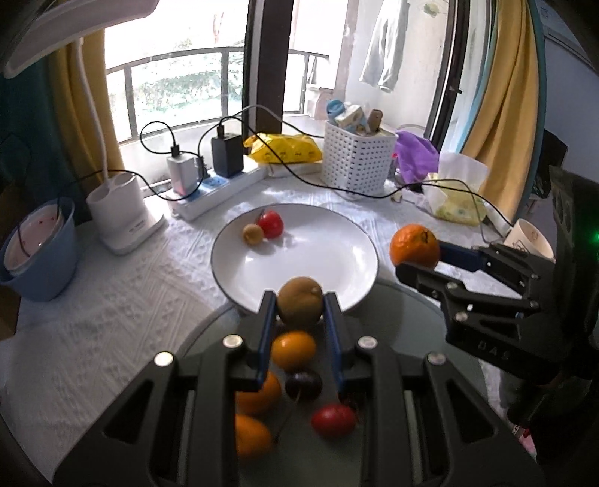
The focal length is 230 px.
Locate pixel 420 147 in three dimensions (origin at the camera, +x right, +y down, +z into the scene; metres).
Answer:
(0.283, -0.216, 0.441)

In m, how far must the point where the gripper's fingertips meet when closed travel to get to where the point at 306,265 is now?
0.127

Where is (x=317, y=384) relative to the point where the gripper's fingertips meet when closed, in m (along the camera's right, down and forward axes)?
(0.015, 0.071, 0.016)

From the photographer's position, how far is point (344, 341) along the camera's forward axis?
7.6 centimetres

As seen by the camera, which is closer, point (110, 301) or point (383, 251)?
point (110, 301)

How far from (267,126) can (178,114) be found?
1.579 meters

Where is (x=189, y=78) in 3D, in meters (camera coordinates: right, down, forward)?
(-0.837, -1.269, 1.303)

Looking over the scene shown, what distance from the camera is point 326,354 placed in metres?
0.184

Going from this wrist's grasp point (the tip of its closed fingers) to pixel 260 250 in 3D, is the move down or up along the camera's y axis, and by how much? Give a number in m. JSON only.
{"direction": "up", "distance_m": 0.025}

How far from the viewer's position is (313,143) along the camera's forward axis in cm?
40.7

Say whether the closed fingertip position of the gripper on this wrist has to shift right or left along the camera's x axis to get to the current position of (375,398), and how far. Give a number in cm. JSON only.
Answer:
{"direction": "right", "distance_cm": 2.2}

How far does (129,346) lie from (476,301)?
28.1 cm

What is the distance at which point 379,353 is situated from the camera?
70 millimetres

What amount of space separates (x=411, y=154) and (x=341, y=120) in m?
0.229

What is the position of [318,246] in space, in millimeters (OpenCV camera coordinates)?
(25, 5, 280)

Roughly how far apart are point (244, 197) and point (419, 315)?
30.3 cm

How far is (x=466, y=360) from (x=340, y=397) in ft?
0.494

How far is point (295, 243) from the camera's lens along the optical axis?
281 millimetres

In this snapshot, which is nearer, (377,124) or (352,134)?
(352,134)

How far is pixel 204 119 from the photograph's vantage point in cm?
162.3

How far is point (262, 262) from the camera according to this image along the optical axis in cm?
25.4

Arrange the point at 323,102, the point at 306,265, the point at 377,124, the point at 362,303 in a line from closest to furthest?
the point at 362,303, the point at 306,265, the point at 377,124, the point at 323,102

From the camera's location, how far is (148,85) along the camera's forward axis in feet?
3.691

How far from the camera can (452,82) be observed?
0.619 m

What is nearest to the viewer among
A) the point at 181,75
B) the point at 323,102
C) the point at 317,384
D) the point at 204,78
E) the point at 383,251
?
the point at 317,384

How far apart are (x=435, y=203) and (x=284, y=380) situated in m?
0.366

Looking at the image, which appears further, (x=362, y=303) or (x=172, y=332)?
(x=362, y=303)
